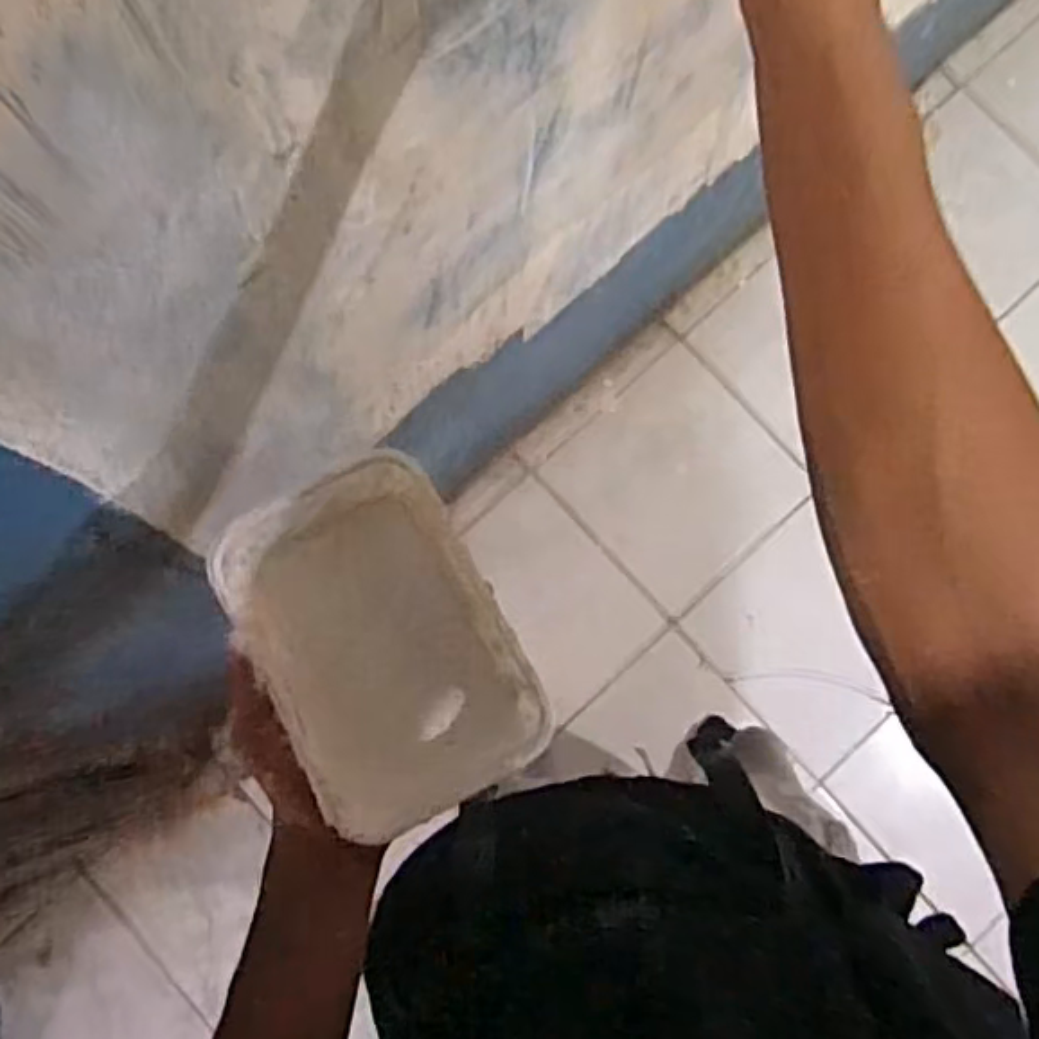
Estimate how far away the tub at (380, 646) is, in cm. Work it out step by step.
Opposite edges: (294, 491), (458, 806)
Actual size: about 18.0 cm
Size in the image = sqrt((458 - 294)^2 + (806 - 491)^2) = 355 px
Focal length: about 1030 px
Depth = focal length * actual size / size in the image = 1030 * 18.0 / 355 = 52.2 cm
